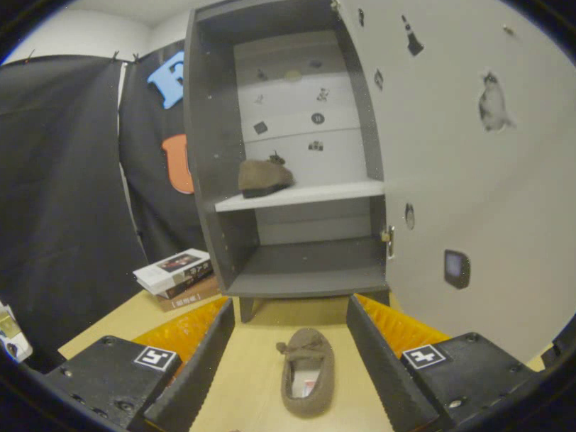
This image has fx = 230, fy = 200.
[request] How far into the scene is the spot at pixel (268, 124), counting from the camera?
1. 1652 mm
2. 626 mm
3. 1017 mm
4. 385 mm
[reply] 2
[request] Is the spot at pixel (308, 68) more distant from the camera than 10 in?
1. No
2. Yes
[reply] 2
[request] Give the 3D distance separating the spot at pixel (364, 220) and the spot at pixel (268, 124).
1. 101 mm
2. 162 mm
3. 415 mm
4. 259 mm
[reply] 3
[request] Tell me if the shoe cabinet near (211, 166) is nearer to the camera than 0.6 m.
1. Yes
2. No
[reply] 1
